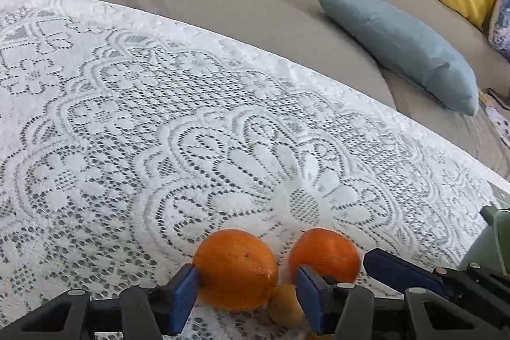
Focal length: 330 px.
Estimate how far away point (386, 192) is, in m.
0.33
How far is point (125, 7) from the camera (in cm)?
38.9
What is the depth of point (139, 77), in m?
0.29
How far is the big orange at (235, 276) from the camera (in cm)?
17.1
